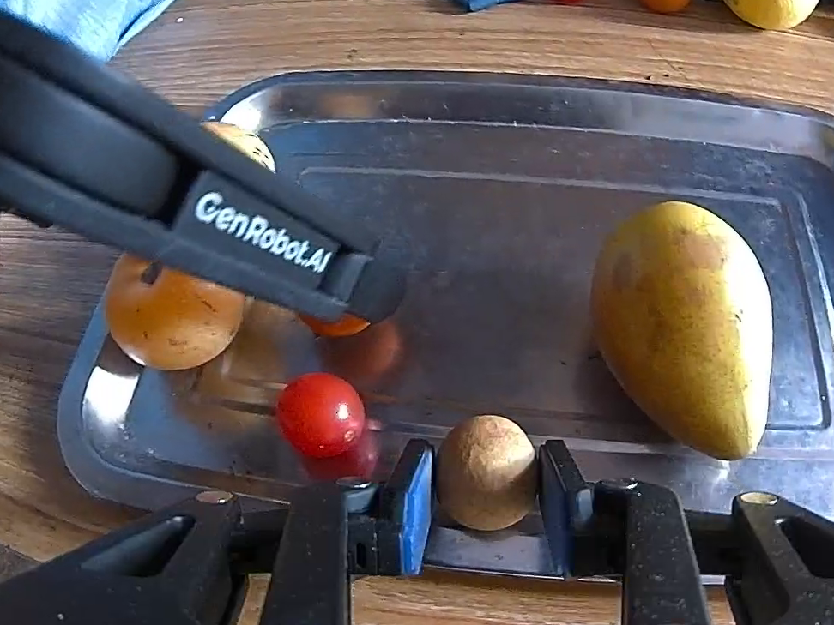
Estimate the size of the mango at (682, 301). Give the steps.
Physical size ≈ 6.4 cm
Endpoints: (678, 442), (685, 203)
Size in the image = √((685 - 678)² + (442 - 203)²) = 239 px
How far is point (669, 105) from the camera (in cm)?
25.3
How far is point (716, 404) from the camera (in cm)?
15.4
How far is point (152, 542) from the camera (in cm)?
7.4
